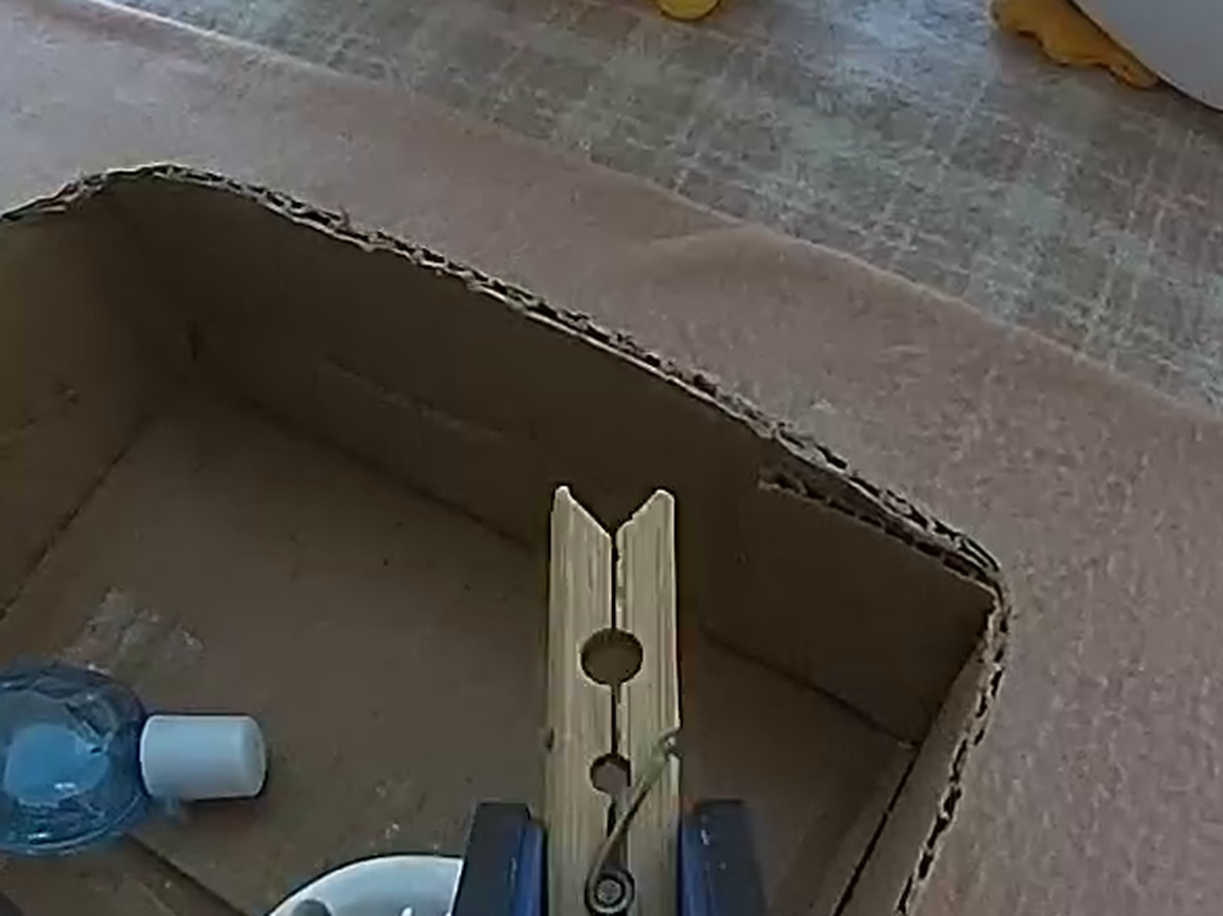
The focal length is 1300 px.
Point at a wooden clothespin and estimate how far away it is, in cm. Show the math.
Location: (606, 637)
Edges: (543, 788), (679, 790)
Span in the image = √((679 - 543)² + (790 - 788)²) = 136 px
Real span ≈ 1.3 cm
Distance = focal length · real span / span in the image = 1300 · 1.3 / 136 = 12.4 cm
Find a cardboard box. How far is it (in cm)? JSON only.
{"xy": [201, 439], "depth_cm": 23.7}
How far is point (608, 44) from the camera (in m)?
0.290
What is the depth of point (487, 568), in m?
0.221
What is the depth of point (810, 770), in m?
0.199
